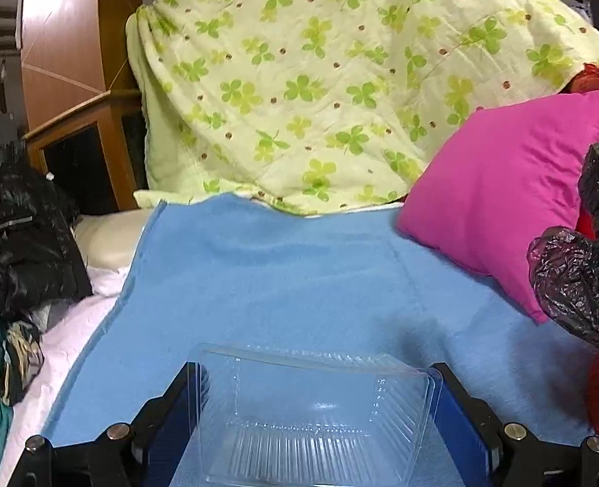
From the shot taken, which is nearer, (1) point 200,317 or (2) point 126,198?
(1) point 200,317

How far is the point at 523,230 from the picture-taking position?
14.13 inches

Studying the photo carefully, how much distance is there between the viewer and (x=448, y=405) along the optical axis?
0.084 metres

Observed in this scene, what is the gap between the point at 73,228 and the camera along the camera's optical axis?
75.5 centimetres

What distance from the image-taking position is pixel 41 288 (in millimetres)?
484

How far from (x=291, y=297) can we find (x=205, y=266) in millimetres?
215

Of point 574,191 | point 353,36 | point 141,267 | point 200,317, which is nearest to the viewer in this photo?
point 574,191

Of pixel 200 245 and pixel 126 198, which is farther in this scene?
pixel 126 198

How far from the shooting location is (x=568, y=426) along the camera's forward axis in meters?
0.197

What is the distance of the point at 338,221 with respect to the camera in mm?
713

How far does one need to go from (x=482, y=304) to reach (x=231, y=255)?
45.3 cm

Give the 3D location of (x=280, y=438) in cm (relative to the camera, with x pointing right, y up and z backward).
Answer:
(-0.9, -8.5, -12.1)

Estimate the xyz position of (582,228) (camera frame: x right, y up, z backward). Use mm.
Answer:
(462, 44, -368)

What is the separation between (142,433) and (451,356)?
1.130 feet

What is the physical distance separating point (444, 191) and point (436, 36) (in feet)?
1.678

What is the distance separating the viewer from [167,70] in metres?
0.851

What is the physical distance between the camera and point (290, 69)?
91.7cm
